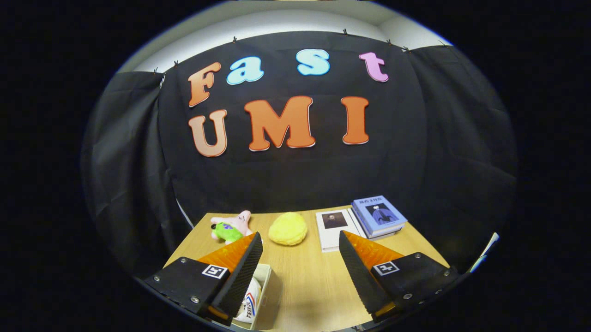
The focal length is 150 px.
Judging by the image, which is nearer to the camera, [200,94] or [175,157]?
[200,94]

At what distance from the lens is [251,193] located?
0.87m

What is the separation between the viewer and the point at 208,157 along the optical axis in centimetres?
79.7

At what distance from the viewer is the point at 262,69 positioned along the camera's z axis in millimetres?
644

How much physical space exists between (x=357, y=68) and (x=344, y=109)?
34.4cm

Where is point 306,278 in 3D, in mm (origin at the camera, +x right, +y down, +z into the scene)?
(23, 388, 367)

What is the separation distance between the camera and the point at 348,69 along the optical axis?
2.110 feet

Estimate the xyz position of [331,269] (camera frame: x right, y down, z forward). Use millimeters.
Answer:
(106, 371, 394)

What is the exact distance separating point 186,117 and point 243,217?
802 mm

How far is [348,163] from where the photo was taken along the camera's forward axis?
0.81 m

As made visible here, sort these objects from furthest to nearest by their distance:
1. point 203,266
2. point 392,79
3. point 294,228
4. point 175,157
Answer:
point 175,157, point 392,79, point 294,228, point 203,266

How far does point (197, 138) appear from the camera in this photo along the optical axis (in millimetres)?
757

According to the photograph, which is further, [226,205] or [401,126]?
[226,205]

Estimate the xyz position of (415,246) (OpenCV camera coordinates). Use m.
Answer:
(0.457, 0.334, 0.389)

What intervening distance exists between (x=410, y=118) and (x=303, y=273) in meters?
1.10

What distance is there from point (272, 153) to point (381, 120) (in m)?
0.66

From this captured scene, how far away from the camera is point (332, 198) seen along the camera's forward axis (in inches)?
34.65

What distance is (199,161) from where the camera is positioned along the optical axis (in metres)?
0.80

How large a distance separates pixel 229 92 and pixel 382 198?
3.377ft

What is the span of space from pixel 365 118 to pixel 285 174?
574 mm

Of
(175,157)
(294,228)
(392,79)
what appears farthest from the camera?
(175,157)

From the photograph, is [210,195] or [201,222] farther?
[210,195]

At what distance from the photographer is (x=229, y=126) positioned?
2.442ft
